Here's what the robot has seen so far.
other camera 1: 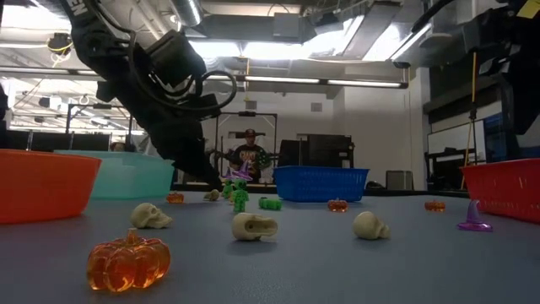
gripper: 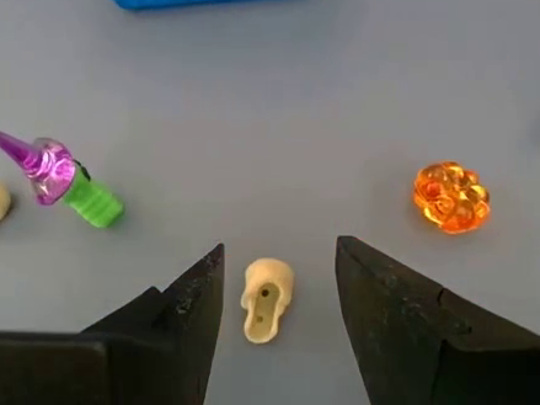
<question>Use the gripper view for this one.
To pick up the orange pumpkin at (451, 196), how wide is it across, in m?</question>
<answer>0.02 m</answer>
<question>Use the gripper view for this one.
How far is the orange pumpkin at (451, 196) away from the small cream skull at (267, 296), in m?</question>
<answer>0.07 m</answer>
